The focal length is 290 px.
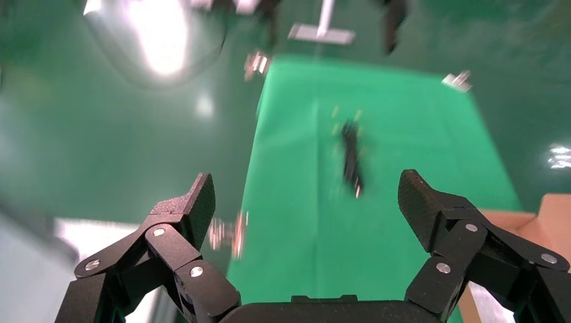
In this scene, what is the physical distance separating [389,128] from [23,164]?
2.542 feet

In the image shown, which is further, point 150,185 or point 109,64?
point 109,64

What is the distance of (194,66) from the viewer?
0.78m

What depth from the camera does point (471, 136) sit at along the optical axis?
72.9 centimetres

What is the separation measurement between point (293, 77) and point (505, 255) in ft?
2.45

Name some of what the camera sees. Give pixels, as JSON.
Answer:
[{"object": "cable", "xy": [351, 157]}]

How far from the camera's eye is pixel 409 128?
28.37 inches

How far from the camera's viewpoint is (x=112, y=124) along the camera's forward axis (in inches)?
25.01

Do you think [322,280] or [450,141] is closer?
[322,280]

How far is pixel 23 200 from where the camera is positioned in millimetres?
515

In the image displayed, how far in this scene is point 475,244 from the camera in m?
0.09

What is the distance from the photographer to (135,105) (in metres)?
0.67

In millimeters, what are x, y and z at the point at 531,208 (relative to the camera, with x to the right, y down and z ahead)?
(533, 97, 635)

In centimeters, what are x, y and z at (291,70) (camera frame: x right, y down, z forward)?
(1.0, -26.0, 80.7)

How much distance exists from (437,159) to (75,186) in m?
0.75

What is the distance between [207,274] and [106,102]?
2.396 ft

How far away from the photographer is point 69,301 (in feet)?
0.24

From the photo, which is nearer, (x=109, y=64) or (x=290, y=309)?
(x=290, y=309)
